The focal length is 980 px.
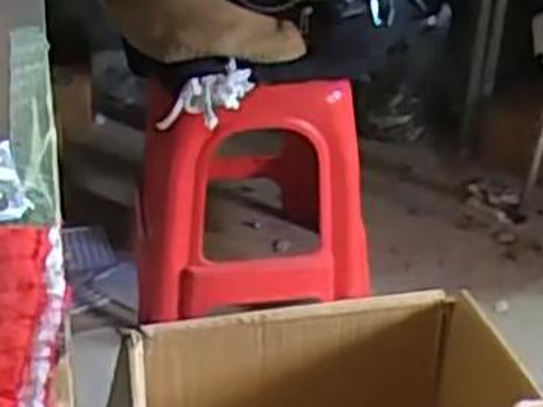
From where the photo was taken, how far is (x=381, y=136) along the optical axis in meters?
2.243

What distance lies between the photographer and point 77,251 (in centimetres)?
182.5

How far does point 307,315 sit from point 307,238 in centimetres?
102.6

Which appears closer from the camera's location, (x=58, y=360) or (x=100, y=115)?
(x=58, y=360)

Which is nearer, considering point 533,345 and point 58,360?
point 58,360

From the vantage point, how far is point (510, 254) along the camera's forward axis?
191.0cm

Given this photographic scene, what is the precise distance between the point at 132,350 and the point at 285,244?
3.655 ft

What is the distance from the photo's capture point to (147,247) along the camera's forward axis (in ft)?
5.446

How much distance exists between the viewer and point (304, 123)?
4.949 feet

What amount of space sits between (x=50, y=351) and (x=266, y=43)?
92.3 centimetres

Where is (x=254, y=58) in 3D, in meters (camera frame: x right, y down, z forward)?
(-0.024, -0.209, 1.401)

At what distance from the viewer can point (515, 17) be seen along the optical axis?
6.546ft

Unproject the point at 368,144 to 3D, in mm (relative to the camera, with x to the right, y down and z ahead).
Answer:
(216, -133, 2193)

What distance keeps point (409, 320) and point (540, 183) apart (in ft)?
3.953

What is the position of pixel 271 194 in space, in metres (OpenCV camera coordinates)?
(0.000, -0.019, 2.003)

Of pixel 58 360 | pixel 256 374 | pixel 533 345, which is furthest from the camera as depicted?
pixel 533 345

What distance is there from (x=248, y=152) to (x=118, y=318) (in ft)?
1.299

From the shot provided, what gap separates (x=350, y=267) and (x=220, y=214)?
1.014 feet

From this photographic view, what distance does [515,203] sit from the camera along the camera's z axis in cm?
202.7

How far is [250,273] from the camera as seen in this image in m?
1.577

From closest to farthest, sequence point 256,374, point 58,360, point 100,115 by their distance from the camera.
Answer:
1. point 58,360
2. point 256,374
3. point 100,115

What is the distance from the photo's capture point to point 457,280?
1.871 m
